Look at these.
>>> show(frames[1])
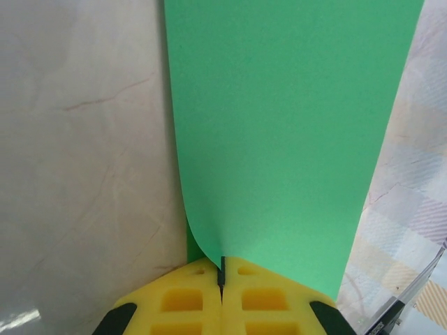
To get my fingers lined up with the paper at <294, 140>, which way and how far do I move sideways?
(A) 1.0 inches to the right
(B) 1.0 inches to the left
A
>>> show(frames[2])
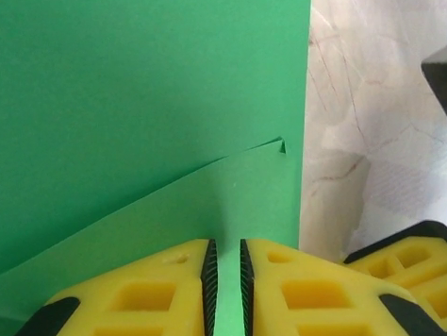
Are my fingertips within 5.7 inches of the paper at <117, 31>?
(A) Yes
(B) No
A
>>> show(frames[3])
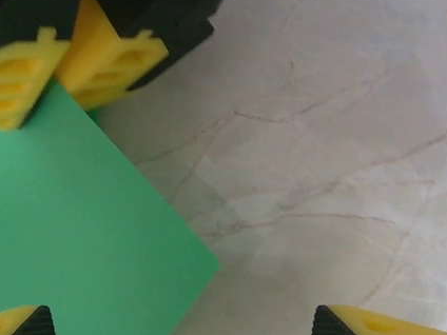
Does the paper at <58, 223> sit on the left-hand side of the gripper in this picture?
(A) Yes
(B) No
A
